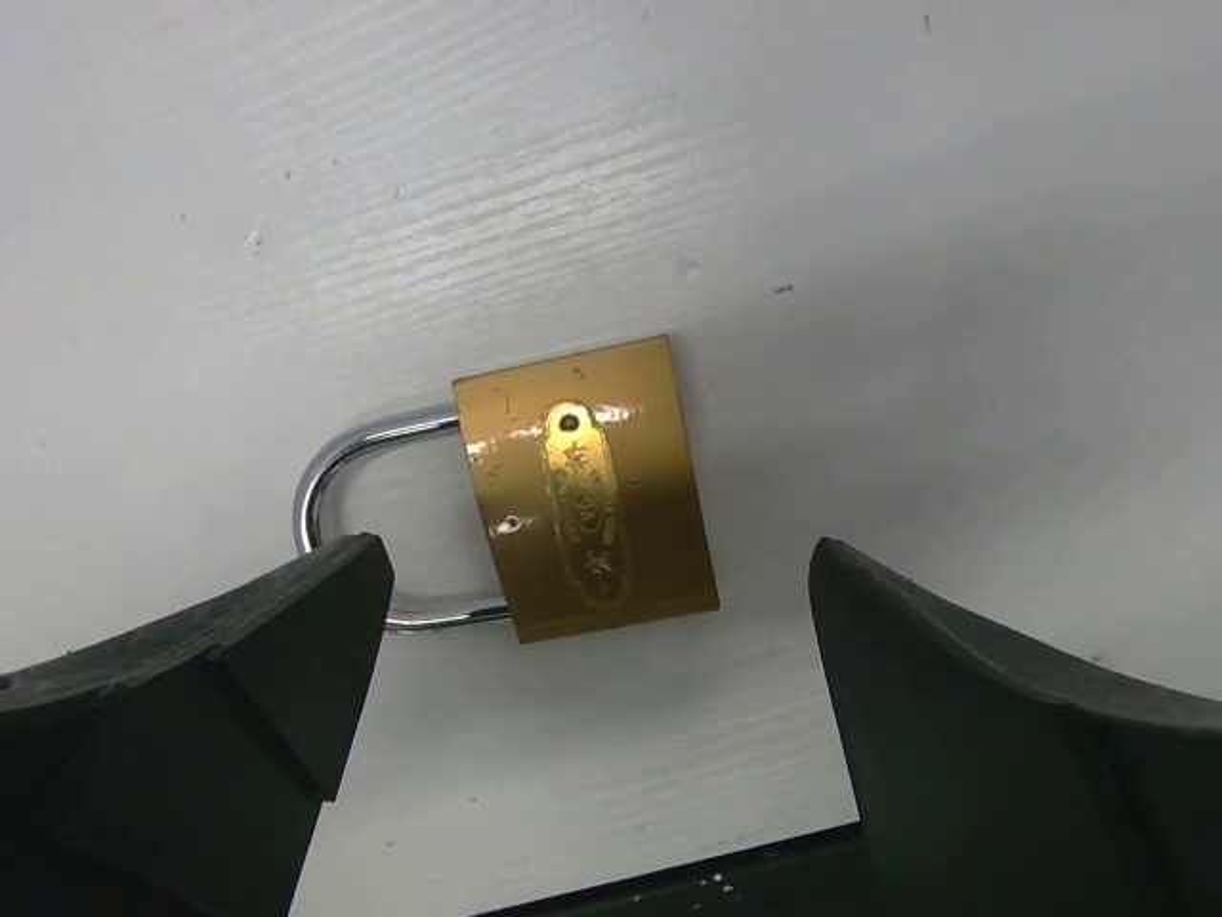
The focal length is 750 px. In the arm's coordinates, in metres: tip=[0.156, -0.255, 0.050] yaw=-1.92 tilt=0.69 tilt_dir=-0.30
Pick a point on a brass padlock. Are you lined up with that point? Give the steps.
Brass padlock: at (579, 459)
Spot straight below the gripper: (604, 516)
Offset right in the picture: about -0.006 m
Offset up in the picture: about 0.013 m
Picture right, in the arm's axes = (cos(yaw), sin(yaw)) = (cos(-1.92), sin(-1.92)) = (-0.342, -0.940)
Picture up, in the arm's axes = (-sin(yaw), cos(yaw)) = (0.940, -0.342)
Move = offset right * picture right + offset up * picture up = -0.006 * (-0.342, -0.940) + 0.013 * (0.940, -0.342) = (0.014, 0.001) m
Goal = tip + move = (0.156, -0.255) + (0.014, 0.001) = (0.170, -0.254) m
Distance to move = sqrt(0.014^2 + 0.001^2) = 0.014 m
Lined up (within 0.02 m)? 0.014 < 0.02, so yes
